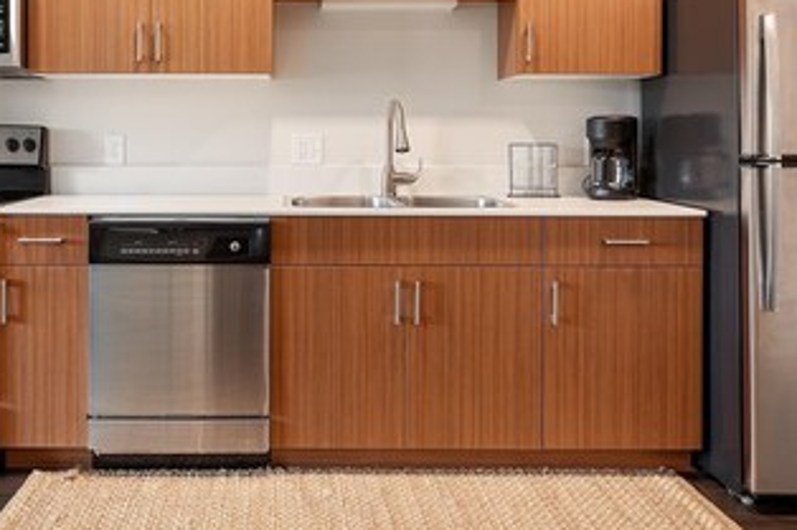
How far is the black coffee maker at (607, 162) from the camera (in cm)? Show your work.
Endpoints: (612, 114), (610, 199)
Actual size ≈ 31.3 cm
Apparent size = √((612 - 610)² + (199 - 114)²) = 85 px
Focal length ≈ 950 px
Depth = focal length × actual size / apparent size = 950 × 31.3 / 85 = 349.8 cm
